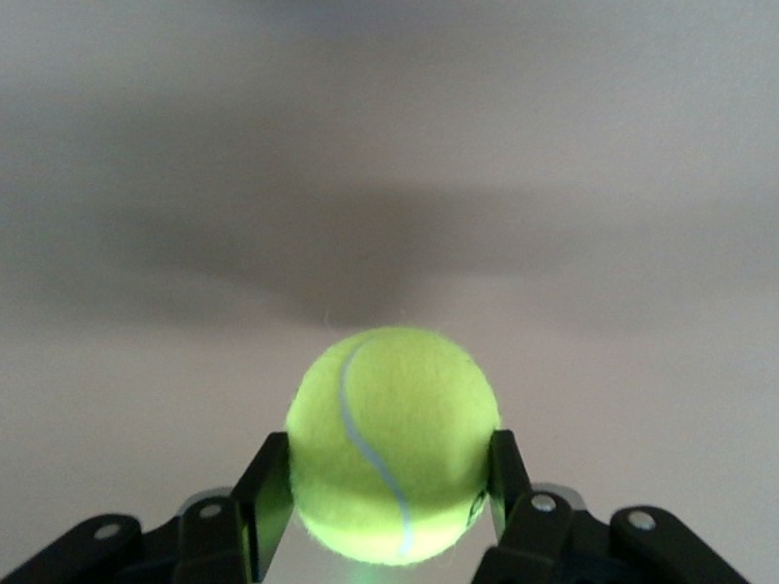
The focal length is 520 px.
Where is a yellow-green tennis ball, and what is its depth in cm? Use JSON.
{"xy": [392, 416], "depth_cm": 13.2}
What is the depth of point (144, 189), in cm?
23.5
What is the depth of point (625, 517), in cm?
10.6
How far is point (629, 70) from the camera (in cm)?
19.8
